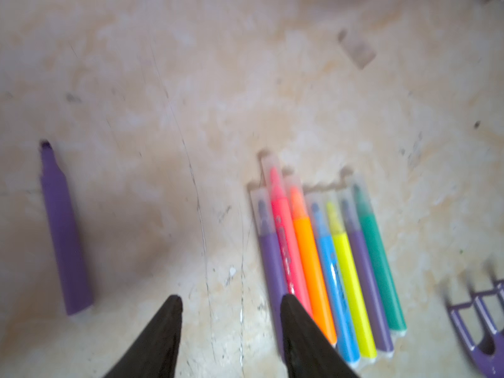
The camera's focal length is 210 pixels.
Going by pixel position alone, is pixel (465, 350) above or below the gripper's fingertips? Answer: In the picture, pixel (465, 350) is below the gripper's fingertips.
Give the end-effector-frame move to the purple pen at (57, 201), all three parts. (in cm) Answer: About 12.3 centimetres left, 1.1 centimetres up and 6.8 centimetres forward.
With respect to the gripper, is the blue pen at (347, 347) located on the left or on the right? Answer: My answer: right.
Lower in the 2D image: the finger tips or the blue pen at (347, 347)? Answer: In the 2D image, the blue pen at (347, 347) appears lower than the finger tips.
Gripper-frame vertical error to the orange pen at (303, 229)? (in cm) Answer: The up/down offset of the orange pen at (303, 229) from the tool axis, in the gripper frame, is 2.1 centimetres down.
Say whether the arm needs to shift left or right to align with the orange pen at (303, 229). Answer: Should be right.
